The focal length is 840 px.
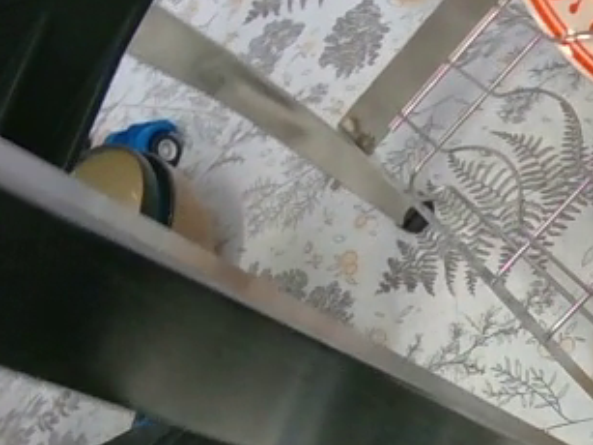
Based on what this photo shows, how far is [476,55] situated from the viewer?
49.5cm

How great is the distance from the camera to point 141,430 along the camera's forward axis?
113 millimetres

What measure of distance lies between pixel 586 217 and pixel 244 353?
1.062 feet

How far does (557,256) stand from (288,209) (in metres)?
0.205

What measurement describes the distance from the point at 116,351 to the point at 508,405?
1.035 feet

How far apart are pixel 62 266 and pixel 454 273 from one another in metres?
0.362

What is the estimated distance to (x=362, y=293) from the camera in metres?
0.478

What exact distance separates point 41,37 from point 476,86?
0.278 meters

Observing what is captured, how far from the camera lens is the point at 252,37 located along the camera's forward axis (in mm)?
669

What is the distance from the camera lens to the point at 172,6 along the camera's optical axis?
0.773 meters

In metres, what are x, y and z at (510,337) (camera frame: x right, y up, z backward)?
(0.104, -0.056, -0.397)

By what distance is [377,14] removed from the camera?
57.6 centimetres

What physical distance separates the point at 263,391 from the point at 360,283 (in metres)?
0.375

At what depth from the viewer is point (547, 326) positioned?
384mm

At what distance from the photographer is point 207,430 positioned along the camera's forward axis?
11.2 cm

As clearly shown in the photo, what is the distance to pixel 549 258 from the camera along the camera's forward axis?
400 millimetres

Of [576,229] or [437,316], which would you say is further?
[437,316]

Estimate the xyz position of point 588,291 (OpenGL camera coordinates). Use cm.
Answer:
(13.7, -3.2, -37.7)

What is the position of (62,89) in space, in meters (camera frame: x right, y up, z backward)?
(-0.069, 0.040, -0.282)
